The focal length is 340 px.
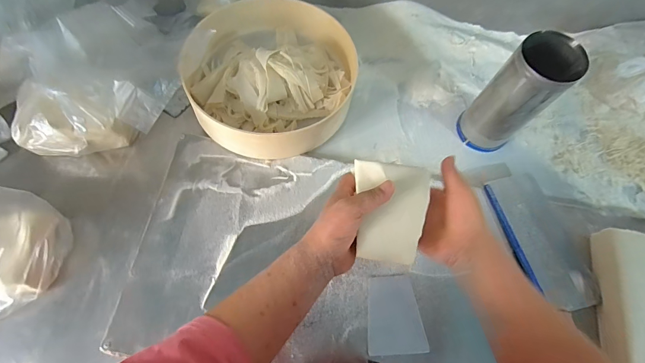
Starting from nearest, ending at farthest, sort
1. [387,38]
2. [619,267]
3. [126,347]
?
[126,347]
[619,267]
[387,38]

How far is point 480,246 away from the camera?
1.245 feet

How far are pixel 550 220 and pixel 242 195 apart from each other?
0.504 m

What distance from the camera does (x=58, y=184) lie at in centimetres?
54.6

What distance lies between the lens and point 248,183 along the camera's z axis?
562 mm

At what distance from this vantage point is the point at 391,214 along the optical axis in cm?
38.9

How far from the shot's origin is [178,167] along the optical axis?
564 mm

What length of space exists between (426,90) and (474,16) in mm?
192

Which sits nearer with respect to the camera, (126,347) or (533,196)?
(126,347)

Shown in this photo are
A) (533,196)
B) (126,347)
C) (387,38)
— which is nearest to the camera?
(126,347)

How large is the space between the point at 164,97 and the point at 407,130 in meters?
0.421

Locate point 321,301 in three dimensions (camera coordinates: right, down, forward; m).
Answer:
(-0.003, 0.176, 0.504)

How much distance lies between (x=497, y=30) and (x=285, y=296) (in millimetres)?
697

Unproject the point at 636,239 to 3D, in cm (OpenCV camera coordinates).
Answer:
(44.9, 8.3, 51.4)

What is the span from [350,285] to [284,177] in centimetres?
20.0

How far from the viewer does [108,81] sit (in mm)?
507

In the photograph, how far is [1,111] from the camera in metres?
0.560

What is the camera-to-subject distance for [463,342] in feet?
1.639

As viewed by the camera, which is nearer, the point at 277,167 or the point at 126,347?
the point at 126,347

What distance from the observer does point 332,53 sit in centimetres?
66.4

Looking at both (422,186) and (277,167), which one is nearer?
(422,186)

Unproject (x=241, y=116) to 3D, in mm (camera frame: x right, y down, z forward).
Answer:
(-139, -111, 577)

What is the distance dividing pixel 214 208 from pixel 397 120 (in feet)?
1.196
